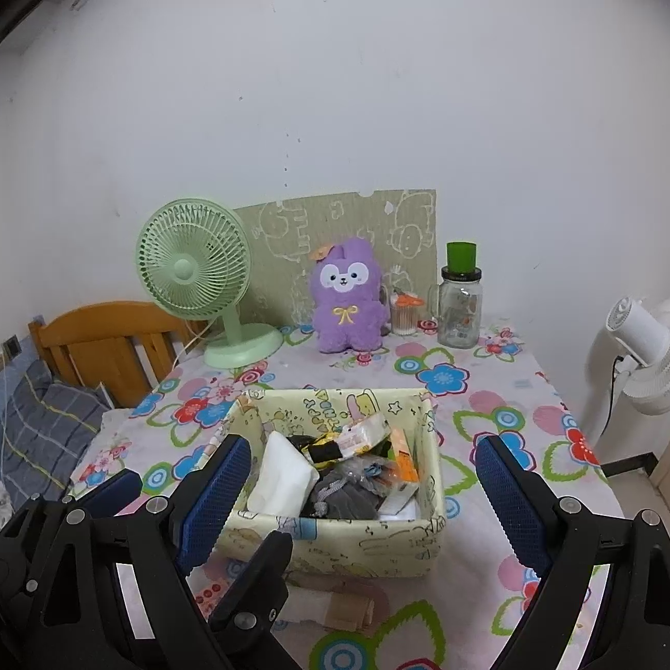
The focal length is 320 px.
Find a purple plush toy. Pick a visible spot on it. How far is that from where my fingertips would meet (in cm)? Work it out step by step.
Where the fingertips would meet: at (365, 440), depth ≈ 12.9 cm
Purple plush toy: at (347, 303), depth ≈ 56.1 cm
Forward = object depth − fingertip depth = 56.1 − 12.9 = 43.2 cm
Right of the fingertips ≈ -2.8 cm
Down from the fingertips ≈ -12.4 cm
Distance = √(forward² + right² + down²) = √(43.2² + (-2.8)² + (-12.4)²) = 45.0 cm
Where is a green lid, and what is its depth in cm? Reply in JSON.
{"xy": [461, 257], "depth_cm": 49.3}
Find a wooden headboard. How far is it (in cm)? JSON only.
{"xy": [107, 339], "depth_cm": 74.8}
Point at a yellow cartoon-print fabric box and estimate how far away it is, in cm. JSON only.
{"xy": [365, 547], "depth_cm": 18.4}
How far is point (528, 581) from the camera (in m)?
0.194
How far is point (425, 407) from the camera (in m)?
0.281
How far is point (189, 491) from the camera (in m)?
0.074
